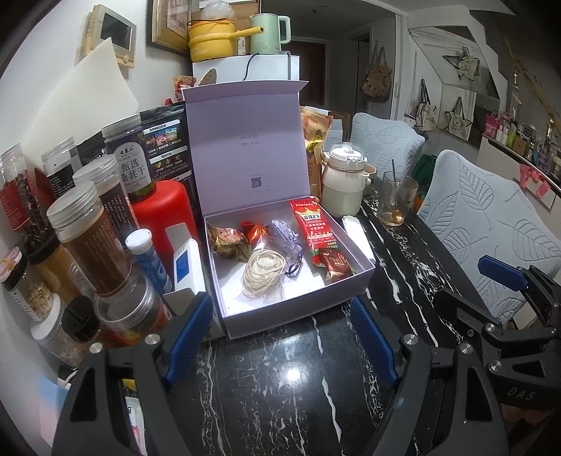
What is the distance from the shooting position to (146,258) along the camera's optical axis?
0.21 m

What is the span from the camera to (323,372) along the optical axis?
22.7cm

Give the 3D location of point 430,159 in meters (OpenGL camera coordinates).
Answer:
(1.478, 0.762, -1.621)

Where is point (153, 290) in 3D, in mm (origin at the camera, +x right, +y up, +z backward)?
(-142, -60, -207)

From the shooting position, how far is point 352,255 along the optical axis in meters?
0.34

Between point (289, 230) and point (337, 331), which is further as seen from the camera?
point (289, 230)

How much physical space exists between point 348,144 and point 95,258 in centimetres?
46.2

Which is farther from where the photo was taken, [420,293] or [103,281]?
[420,293]

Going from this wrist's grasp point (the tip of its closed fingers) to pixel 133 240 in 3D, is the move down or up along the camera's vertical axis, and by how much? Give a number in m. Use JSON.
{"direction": "up", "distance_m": 0.031}

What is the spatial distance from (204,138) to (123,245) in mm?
239

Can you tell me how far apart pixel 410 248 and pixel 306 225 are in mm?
238

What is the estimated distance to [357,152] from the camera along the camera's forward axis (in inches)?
15.96

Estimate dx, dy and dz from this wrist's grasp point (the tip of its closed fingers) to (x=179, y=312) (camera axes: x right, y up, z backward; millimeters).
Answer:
(-107, -46, -73)

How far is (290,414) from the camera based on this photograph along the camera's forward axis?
186 millimetres

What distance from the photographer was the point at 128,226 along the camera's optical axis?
8.11 inches

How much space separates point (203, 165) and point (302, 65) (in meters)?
3.83

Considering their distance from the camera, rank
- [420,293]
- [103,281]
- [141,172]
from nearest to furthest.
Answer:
[103,281] < [141,172] < [420,293]

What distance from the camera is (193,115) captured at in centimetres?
32.3

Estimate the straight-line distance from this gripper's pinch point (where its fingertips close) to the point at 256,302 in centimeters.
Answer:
19.0

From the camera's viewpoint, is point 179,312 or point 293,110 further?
point 293,110

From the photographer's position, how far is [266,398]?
0.663ft

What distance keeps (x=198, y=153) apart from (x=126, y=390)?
0.40 metres

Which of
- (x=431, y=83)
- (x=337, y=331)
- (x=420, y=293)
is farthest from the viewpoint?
(x=431, y=83)

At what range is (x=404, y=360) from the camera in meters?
0.06

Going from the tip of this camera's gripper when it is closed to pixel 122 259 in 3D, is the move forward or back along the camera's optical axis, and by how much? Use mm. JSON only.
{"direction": "forward", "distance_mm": 45}

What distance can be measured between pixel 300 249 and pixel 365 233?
0.17 m

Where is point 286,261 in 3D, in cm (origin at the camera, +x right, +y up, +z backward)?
(1.2, -4.2, -36.8)
